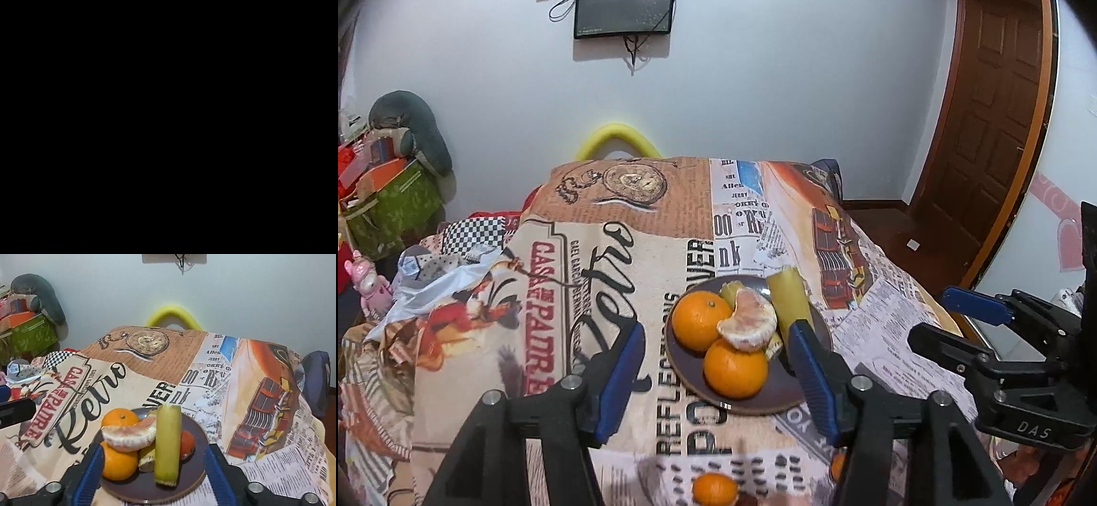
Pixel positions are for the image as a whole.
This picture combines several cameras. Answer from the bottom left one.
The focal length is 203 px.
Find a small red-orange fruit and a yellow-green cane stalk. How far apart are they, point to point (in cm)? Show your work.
Small red-orange fruit: pixel (187, 442), depth ≈ 29.5 cm
Yellow-green cane stalk: pixel (168, 443), depth ≈ 26.3 cm
Difference in the image plane ≈ 3.1 cm
Depth difference = 29.5 - 26.3 = 3.2 cm
Total distance = √(difference in the image plane² + depth difference²) = √(3.1² + 3.2²) = 4.5 cm
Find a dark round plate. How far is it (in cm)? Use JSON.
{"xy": [190, 476], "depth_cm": 27.7}
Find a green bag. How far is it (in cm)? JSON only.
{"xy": [24, 340], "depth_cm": 123.1}
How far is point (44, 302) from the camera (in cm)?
127.8
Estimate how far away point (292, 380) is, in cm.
44.5
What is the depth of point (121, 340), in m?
0.59
